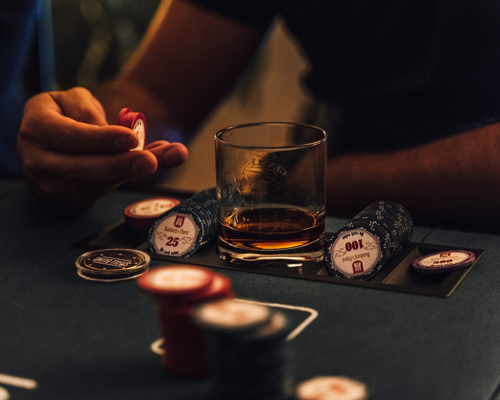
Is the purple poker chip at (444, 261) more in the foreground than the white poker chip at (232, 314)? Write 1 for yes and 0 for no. 0
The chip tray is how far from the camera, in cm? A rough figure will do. approx. 62 centimetres
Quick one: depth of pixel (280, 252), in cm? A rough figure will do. approx. 61 centimetres
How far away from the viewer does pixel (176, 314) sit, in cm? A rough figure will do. approx. 48 centimetres
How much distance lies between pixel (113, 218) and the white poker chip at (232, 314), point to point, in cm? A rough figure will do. approx. 32 centimetres
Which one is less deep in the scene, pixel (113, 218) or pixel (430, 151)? pixel (113, 218)
